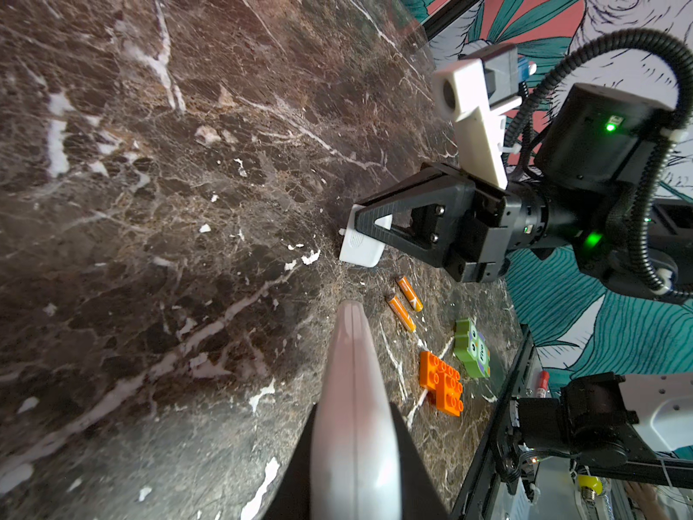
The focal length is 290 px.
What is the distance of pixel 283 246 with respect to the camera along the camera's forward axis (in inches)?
8.20

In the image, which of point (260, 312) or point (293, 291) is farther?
point (293, 291)

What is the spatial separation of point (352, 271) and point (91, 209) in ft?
0.577

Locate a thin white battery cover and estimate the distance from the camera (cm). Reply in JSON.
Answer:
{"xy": [361, 250], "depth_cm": 24.2}

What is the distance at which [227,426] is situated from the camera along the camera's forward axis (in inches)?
6.03

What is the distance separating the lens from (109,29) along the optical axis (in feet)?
0.512

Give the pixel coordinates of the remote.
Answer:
(351, 396)

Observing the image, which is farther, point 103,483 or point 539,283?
point 539,283

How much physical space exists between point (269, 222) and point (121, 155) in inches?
3.37

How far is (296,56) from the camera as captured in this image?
0.274m

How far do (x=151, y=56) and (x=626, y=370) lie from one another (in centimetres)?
86.5

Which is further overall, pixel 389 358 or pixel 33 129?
pixel 389 358

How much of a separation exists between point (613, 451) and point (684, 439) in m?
0.064

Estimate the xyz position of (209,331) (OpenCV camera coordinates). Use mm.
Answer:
(-73, 35, 158)

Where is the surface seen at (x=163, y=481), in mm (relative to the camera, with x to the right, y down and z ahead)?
(-78, 89, 130)

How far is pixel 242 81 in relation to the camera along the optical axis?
21.7 cm

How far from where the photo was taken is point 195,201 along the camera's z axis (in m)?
0.168

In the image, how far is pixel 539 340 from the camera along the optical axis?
2.222ft

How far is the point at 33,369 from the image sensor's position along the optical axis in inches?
4.32
